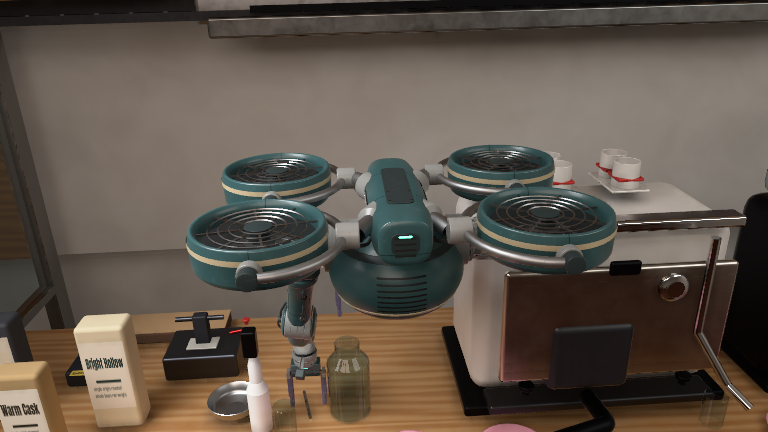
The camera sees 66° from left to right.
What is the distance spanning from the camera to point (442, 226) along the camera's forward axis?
104.2 cm

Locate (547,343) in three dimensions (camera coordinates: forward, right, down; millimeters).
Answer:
(1539, 425, 331)

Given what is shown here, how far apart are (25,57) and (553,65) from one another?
217.6cm

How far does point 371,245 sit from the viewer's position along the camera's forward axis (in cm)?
117.5

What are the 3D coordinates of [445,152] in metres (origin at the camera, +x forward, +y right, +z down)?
(2.652, 0.275, -0.284)

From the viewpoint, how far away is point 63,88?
8.006 feet

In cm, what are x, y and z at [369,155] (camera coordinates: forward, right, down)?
(263.4, -6.4, -26.9)

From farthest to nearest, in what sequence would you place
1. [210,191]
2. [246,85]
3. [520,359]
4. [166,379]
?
[210,191] > [246,85] > [166,379] > [520,359]

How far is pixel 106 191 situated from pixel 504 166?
1.965 meters

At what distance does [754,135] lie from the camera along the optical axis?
272.1 cm

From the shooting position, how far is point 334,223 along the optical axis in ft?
3.529

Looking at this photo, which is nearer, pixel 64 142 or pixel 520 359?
pixel 520 359

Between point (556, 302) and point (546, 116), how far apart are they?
133.6 centimetres

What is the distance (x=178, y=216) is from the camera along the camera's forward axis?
8.795ft

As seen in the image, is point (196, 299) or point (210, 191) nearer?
point (210, 191)

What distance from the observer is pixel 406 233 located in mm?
1012

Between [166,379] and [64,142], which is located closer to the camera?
[166,379]

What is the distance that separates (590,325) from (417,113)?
4.383 ft

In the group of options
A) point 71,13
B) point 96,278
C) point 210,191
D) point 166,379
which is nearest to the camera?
point 166,379

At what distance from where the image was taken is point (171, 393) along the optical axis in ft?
5.935

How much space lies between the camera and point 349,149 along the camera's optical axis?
2.618 m

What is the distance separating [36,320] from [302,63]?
200.2cm

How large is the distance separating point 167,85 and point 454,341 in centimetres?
156.6
